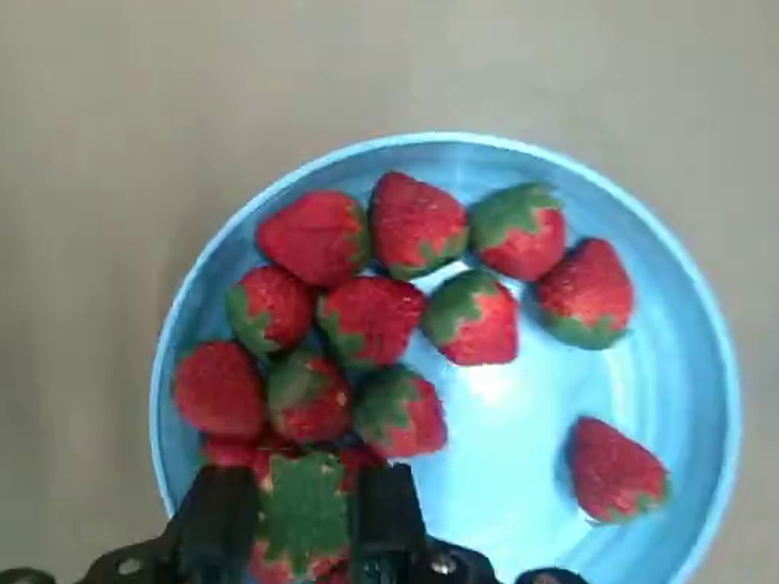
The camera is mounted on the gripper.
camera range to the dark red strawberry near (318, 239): 18.4 centimeters.
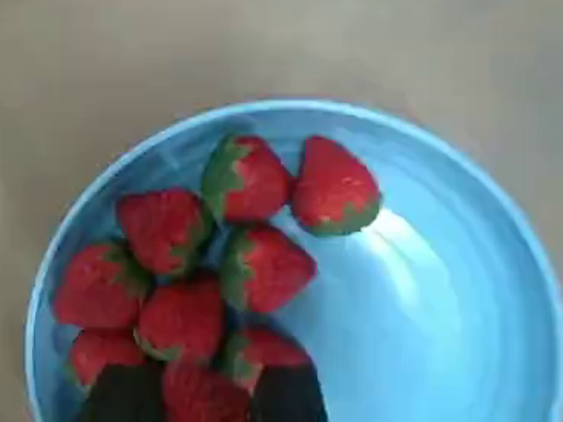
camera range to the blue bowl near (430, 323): 23.2 centimeters.
